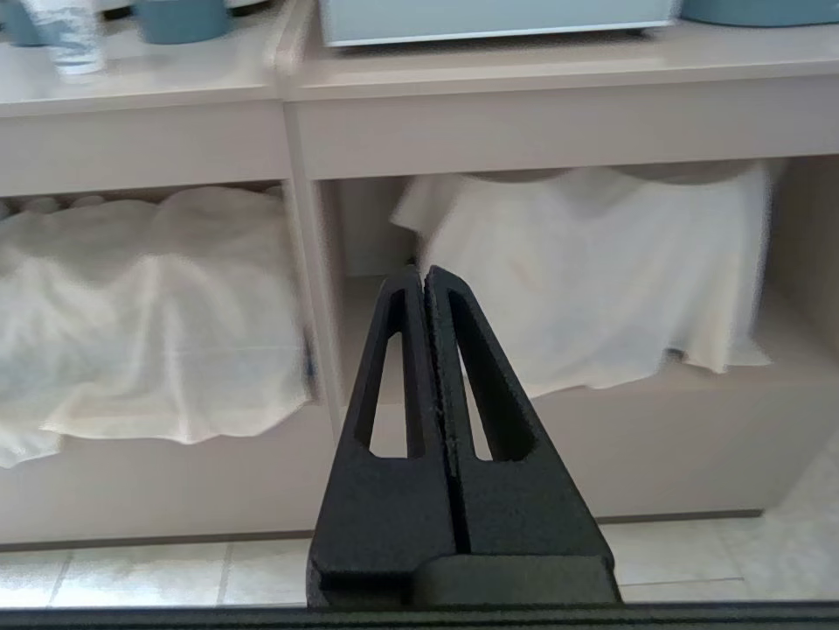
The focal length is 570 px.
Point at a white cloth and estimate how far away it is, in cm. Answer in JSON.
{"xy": [88, 322], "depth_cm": 86.7}
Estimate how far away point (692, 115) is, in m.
0.601
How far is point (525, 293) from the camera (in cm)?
85.0
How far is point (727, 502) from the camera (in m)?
1.093
